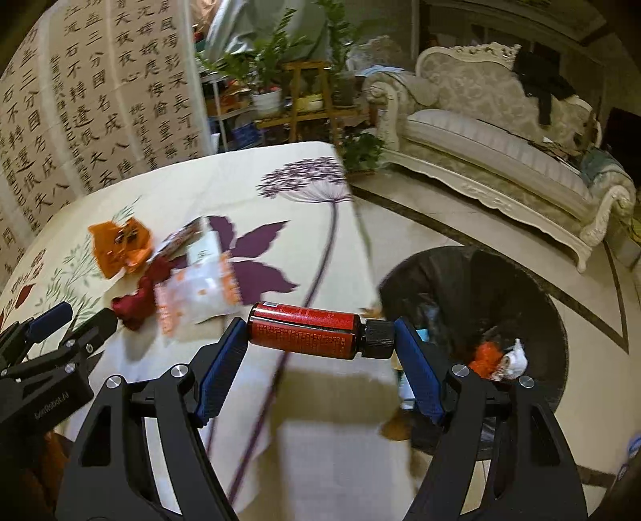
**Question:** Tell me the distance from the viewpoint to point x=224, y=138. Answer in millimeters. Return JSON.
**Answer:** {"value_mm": 1166}

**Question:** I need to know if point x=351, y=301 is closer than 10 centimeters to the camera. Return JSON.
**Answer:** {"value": false}

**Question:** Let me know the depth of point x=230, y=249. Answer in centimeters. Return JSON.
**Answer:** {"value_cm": 21.4}

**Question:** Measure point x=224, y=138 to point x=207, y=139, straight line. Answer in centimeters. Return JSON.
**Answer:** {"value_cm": 25.4}

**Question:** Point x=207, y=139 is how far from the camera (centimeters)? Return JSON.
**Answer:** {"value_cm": 94.3}

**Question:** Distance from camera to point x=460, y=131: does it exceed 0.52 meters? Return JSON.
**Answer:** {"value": true}

